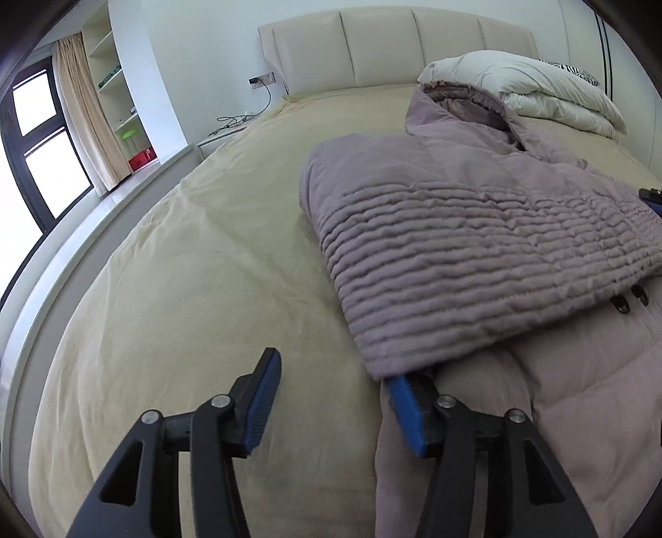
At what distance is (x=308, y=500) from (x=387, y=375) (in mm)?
67

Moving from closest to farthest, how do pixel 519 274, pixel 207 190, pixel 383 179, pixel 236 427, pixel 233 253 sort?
1. pixel 236 427
2. pixel 519 274
3. pixel 383 179
4. pixel 233 253
5. pixel 207 190

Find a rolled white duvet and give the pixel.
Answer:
(538, 91)

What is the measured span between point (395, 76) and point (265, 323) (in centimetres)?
155.1

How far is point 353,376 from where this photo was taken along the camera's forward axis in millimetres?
119

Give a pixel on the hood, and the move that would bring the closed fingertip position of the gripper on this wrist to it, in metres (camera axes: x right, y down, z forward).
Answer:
(459, 108), offset (0.220, -0.342, 0.187)

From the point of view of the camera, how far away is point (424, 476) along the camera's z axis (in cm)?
7.1

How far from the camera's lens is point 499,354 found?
91mm

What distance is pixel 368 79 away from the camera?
1083mm

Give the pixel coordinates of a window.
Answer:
(41,153)

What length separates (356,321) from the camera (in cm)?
10.4

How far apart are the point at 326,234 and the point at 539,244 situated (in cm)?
11.1

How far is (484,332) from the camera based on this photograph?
8.6 cm

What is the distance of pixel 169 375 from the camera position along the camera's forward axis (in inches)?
5.34

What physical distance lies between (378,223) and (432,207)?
29 mm

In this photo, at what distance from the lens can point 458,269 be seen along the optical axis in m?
0.094

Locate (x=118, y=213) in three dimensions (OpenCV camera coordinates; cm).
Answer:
(-102.6, -35.1, 86.6)

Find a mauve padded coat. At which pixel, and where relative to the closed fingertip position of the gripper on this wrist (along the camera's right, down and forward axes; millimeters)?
(476, 232), offset (66, -60, -29)

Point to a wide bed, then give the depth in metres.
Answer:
(207, 248), 0.225 metres

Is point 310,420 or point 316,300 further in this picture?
point 316,300

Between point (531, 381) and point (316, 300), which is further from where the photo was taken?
point (316, 300)

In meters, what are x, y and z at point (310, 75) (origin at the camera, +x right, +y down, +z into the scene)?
(-0.126, -1.236, 1.104)

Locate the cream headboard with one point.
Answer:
(393, 50)
